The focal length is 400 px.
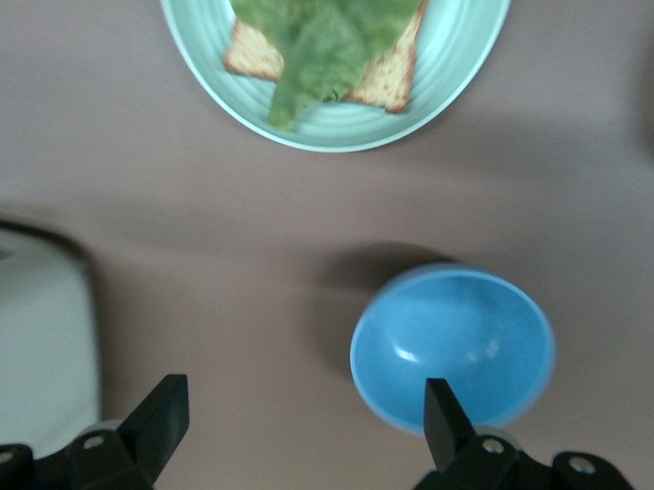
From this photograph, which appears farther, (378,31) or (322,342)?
(322,342)

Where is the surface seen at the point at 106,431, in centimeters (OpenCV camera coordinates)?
(-6.1, 5.2, 11.1)

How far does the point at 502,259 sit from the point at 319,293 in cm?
14.4

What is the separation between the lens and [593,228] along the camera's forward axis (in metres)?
0.29

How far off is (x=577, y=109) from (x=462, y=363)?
0.672 feet

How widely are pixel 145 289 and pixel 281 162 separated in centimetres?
15.9

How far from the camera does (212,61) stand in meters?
0.25

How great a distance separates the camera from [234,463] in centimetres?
39.8

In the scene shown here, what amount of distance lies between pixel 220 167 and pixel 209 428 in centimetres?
25.2

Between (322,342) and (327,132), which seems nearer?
(327,132)

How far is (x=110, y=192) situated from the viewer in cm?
30.7

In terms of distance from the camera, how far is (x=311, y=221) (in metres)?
0.30

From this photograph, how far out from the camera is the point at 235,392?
0.37 meters

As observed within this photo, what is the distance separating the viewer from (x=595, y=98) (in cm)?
25.8

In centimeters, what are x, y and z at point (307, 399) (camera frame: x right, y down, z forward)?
(-1.7, 14.0, 36.3)

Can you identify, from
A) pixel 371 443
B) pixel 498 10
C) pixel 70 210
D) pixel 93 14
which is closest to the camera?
pixel 498 10

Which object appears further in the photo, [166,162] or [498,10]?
[166,162]

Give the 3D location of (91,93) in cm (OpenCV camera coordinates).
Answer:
(-16.5, -10.6, 28.2)

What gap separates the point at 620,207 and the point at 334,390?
0.27m

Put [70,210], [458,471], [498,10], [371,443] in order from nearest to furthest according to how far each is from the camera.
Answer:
[458,471] < [498,10] < [70,210] < [371,443]

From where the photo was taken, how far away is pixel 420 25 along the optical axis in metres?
0.24

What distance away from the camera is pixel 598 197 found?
28.0 centimetres

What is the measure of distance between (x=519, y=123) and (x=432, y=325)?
164mm
